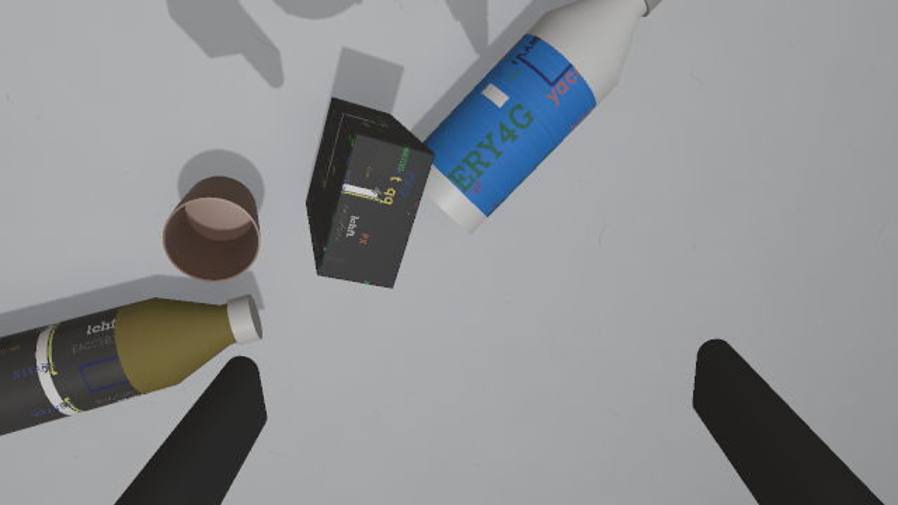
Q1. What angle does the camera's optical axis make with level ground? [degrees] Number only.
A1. 62

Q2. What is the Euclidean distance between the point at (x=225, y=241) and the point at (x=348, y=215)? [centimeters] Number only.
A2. 13.9

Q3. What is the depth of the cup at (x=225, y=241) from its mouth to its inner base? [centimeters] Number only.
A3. 5.3

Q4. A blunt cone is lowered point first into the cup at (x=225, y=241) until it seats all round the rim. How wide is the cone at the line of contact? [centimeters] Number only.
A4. 4.7

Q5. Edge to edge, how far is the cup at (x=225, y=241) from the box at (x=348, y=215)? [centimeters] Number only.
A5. 2.7

